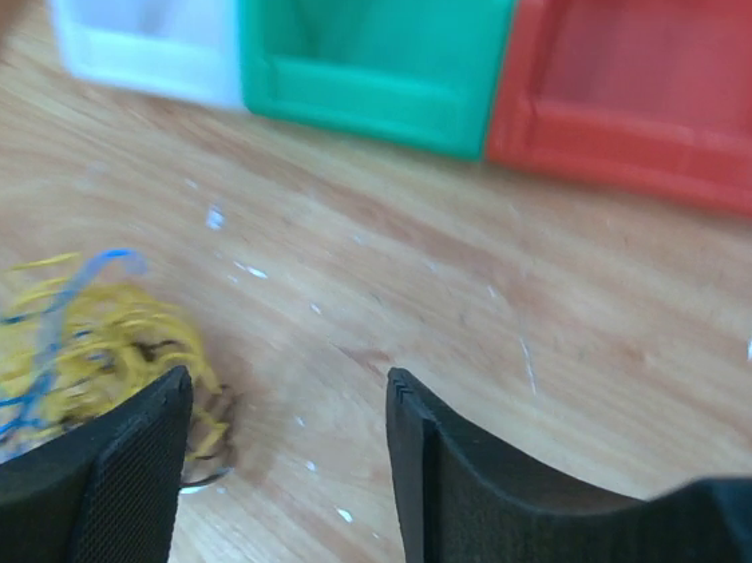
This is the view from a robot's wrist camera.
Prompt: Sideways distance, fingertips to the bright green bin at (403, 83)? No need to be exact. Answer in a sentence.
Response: That's 4 cm right.

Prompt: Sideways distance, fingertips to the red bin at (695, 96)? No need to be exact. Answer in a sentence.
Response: That's 18 cm right.

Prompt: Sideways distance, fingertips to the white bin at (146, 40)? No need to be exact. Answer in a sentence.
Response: That's 8 cm left.

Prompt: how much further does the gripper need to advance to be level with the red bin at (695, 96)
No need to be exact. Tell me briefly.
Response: Roughly 16 cm.

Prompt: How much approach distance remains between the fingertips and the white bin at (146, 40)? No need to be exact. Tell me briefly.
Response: 22 cm forward.

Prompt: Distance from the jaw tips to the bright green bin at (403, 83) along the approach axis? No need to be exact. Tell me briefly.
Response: Around 16 cm forward.

